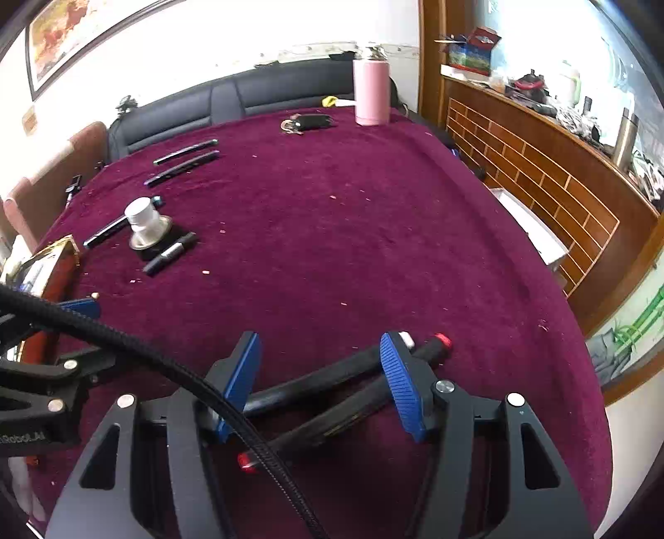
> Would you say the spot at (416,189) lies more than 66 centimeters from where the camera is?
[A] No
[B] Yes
A
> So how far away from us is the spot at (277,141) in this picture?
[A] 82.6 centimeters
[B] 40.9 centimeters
B
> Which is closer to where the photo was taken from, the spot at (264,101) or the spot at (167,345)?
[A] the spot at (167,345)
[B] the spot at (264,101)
A
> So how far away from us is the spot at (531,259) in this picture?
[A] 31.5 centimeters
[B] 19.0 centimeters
B
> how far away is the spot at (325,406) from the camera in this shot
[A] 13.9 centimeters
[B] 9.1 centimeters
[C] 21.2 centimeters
A
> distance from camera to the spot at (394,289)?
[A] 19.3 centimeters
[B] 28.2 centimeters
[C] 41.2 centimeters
A
